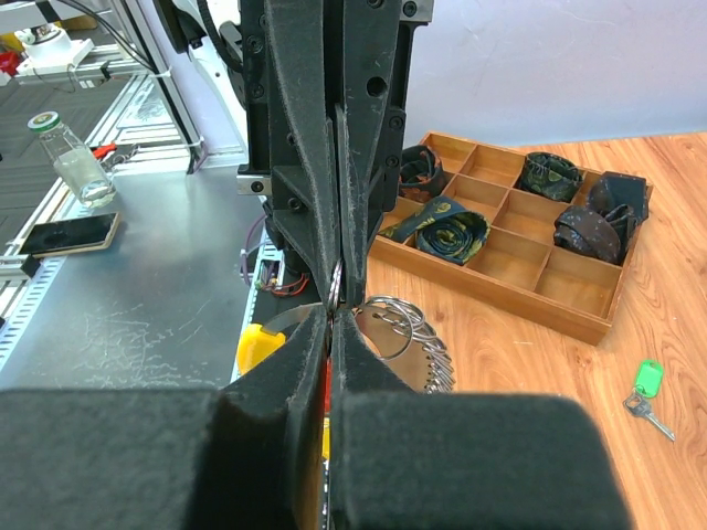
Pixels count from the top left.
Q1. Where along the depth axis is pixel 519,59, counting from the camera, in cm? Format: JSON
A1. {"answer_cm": 70}

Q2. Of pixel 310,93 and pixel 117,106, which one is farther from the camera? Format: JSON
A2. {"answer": "pixel 117,106"}

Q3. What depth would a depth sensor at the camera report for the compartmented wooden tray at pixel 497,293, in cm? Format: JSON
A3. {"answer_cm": 54}

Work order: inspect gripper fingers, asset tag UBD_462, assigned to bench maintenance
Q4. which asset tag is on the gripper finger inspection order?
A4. UBD_462

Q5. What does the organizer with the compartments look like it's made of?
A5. It looks like it's made of wood.

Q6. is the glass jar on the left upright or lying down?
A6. Upright, lid on

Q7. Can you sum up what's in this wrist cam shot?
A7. A black gripper holds a metal ring above a workspace with a wooden divided box of rolled-up ties, a key with a green tag, and a grey metal surface with a phone and a glass jar on it.

